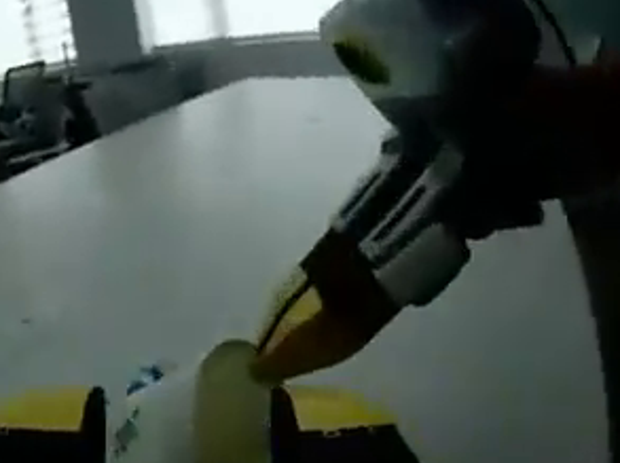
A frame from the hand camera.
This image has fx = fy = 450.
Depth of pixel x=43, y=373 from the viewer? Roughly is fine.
15 in

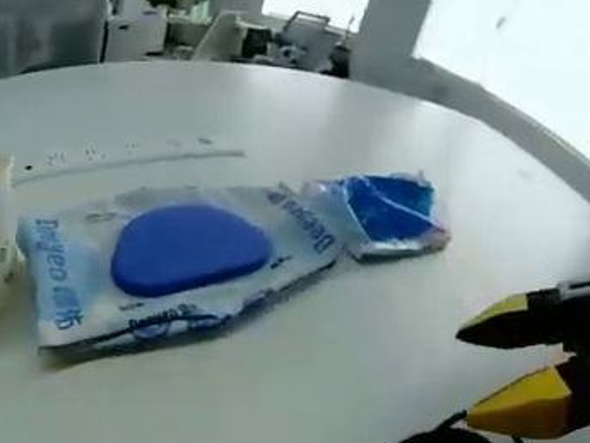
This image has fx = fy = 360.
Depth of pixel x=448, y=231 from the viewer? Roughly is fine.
14 in

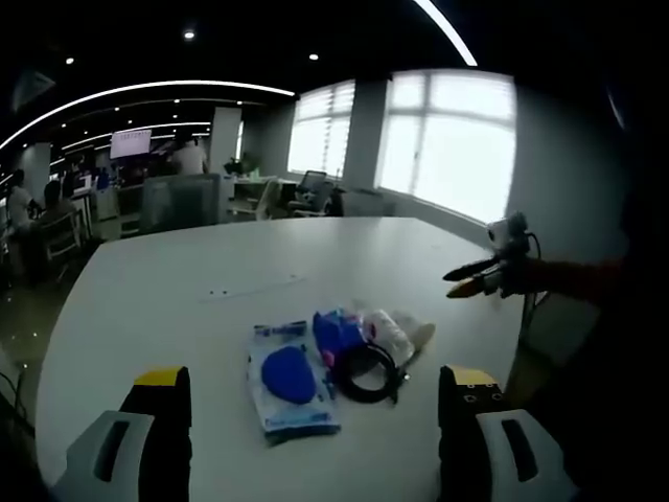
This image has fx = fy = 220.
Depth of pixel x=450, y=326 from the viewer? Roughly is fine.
18 in

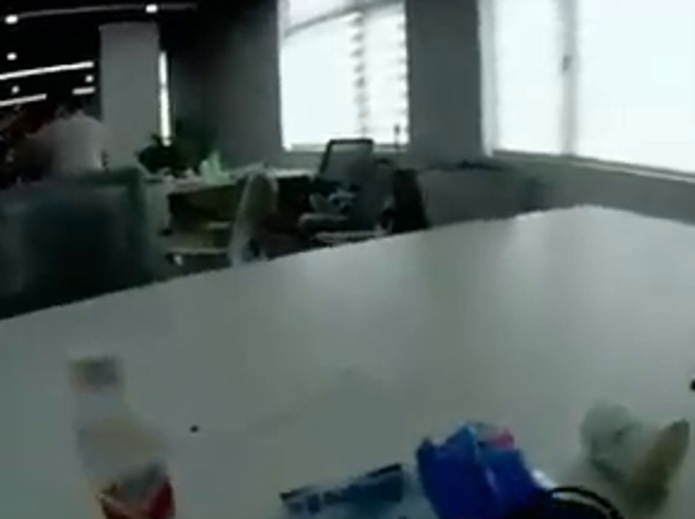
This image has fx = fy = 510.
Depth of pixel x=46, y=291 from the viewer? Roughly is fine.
41 in

